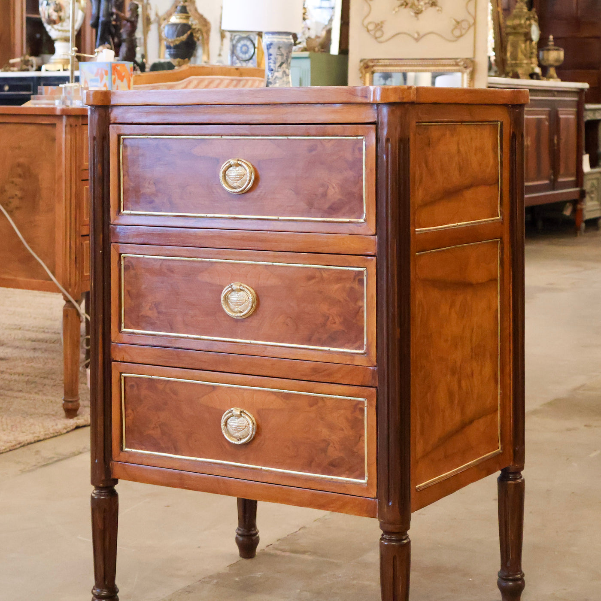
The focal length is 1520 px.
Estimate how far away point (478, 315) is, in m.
2.380
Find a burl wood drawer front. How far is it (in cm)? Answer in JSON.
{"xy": [248, 429], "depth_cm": 230.5}
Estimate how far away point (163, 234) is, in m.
2.340
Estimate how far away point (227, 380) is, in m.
2.316
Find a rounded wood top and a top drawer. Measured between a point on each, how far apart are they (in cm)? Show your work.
Rounded wood top: at (307, 95), depth ≈ 217.8 cm
Top drawer: at (246, 177), depth ≈ 225.6 cm
Difference in the image plane ≈ 14.4 cm
Depth difference = 225.6 − 217.8 = 7.8 cm
Total distance = √(difference in the image plane² + depth difference²) = √(14.4² + 7.8²) = 16.4 cm
